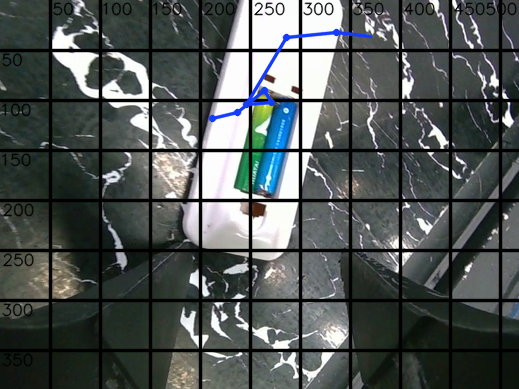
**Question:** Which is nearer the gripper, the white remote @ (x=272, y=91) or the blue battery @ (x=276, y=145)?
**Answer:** Closer one's the blue battery.

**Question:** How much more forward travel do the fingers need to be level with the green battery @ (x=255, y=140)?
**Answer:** I'd say 3.7 centimeters.

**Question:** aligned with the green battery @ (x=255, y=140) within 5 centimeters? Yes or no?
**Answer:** Yes.

